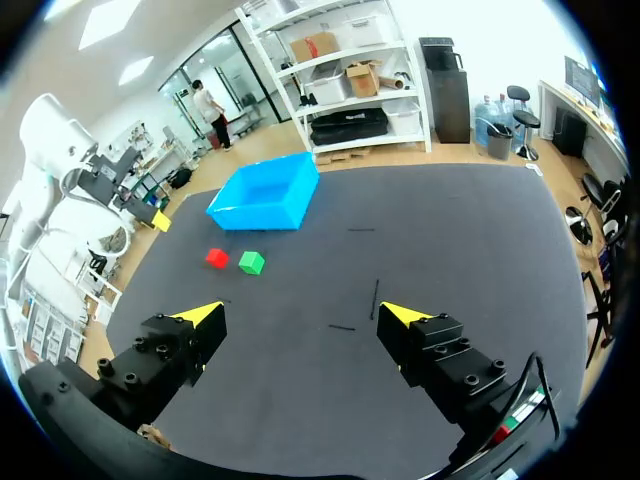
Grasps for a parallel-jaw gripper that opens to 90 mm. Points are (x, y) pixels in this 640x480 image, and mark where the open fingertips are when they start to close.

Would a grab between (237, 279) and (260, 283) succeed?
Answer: No

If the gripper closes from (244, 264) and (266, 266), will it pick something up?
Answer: Yes

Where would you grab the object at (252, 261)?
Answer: [[246, 278], [262, 252]]

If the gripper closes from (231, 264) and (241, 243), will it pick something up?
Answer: No

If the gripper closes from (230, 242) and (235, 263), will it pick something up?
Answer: No

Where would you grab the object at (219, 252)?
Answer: [[210, 274], [229, 247]]

